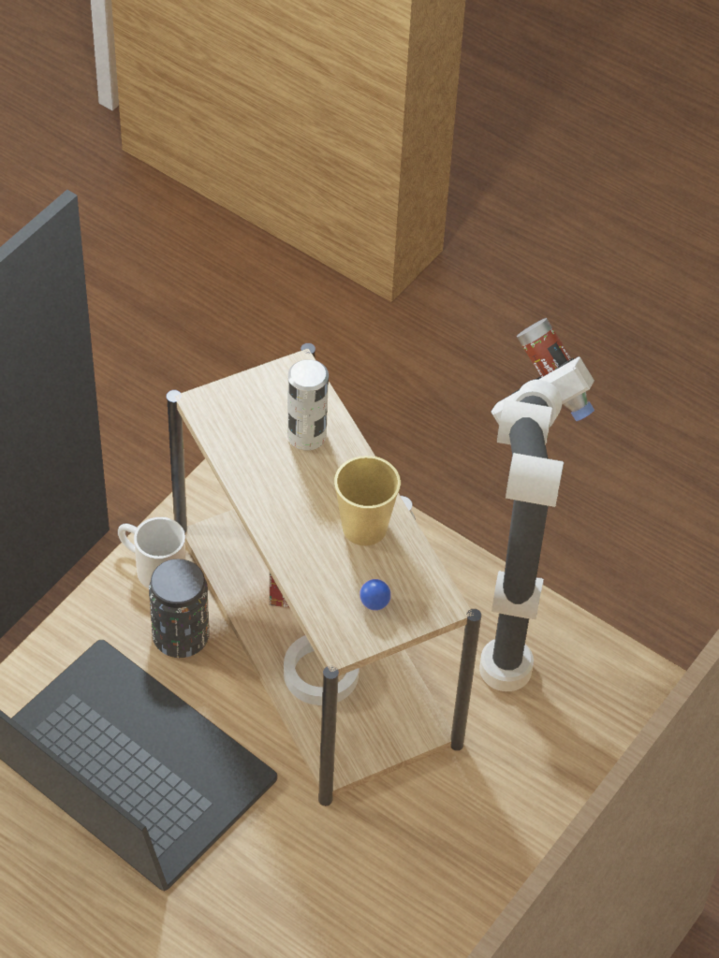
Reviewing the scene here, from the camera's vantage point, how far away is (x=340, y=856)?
2997mm

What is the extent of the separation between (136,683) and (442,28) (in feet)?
4.746

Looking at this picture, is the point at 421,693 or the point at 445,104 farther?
the point at 445,104

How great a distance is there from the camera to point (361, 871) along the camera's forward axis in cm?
298.5

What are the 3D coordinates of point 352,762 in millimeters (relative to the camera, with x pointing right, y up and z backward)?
(-10, -390, -3065)

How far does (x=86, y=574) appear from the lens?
4011 millimetres

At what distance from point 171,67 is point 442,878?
197.8 cm

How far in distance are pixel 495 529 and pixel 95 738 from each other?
122.0 centimetres

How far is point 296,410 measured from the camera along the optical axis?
2.931 metres

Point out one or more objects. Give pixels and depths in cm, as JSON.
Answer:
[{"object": "cup", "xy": [366, 498], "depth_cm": 292.1}, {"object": "jar", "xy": [179, 608], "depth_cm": 307.9}]

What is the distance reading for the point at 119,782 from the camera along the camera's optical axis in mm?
3039

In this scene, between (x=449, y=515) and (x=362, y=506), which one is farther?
(x=449, y=515)

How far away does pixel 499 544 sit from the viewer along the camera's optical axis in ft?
13.388

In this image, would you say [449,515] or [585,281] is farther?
[585,281]

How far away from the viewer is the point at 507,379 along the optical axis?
431.9 centimetres

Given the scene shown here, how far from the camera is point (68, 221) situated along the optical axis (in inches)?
133.80

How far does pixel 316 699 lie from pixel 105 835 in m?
0.358

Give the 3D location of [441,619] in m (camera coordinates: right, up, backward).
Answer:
(0.104, -0.179, -2.841)
